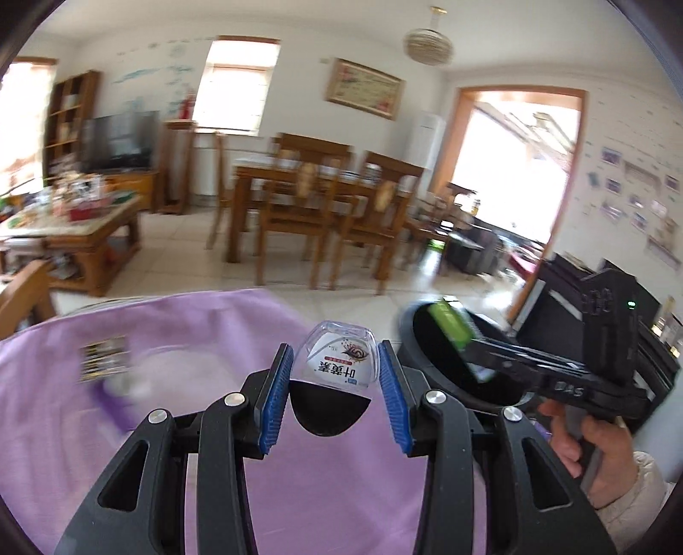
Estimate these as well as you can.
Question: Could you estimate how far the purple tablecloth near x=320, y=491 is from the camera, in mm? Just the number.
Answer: 166

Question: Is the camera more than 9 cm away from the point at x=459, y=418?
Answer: No

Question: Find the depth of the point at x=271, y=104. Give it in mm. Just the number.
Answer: 2675

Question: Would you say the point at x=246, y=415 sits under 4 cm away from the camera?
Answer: No

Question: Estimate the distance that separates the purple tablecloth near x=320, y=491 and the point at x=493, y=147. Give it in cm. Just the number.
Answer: 472.4

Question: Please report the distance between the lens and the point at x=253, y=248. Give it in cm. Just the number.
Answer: 223.2

